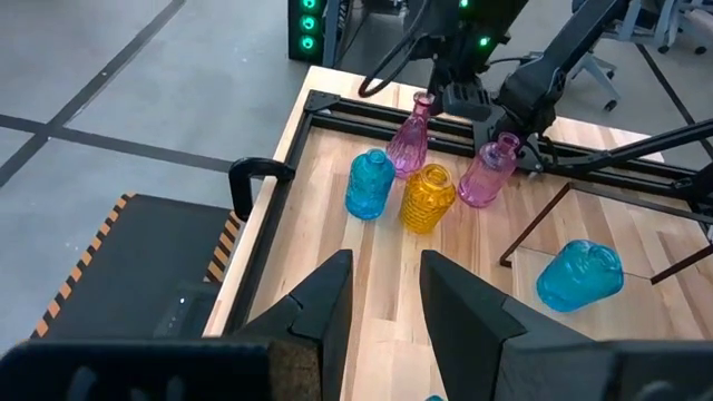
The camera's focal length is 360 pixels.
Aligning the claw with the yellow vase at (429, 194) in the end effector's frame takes 0.084 meters to the right and 0.100 meters down.
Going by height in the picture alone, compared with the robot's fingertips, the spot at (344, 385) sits lower.
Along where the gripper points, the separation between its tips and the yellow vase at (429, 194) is 0.369 meters.
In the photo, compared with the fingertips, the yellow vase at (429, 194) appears higher.
